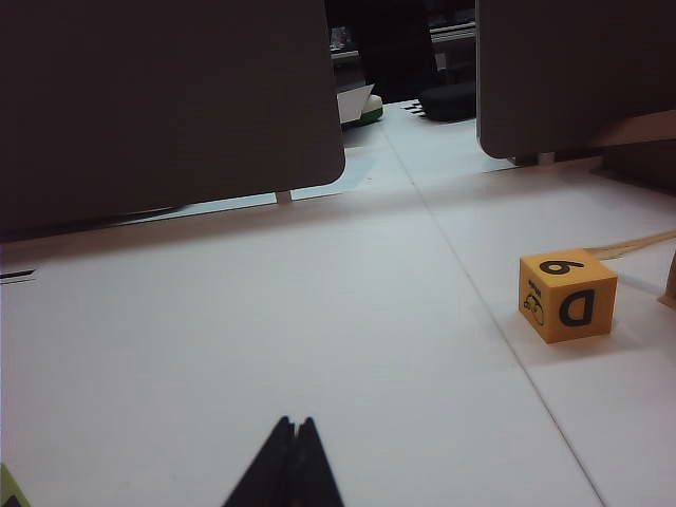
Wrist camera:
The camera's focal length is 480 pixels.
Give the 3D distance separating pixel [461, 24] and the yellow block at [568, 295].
4236 mm
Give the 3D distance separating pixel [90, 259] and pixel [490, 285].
514 mm
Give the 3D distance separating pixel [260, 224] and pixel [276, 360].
316 mm
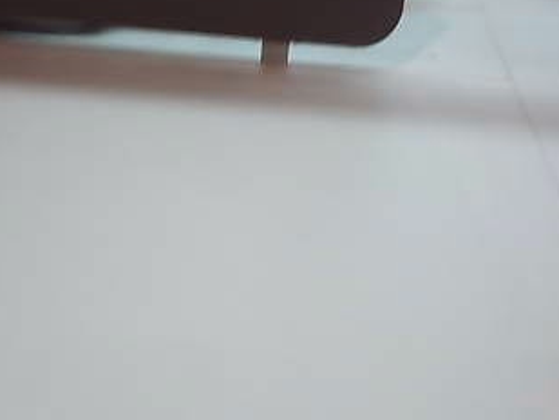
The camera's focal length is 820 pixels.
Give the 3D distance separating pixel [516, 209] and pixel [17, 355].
312 mm
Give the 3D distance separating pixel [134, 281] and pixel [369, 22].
371 mm
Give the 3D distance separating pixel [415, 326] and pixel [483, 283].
59 mm
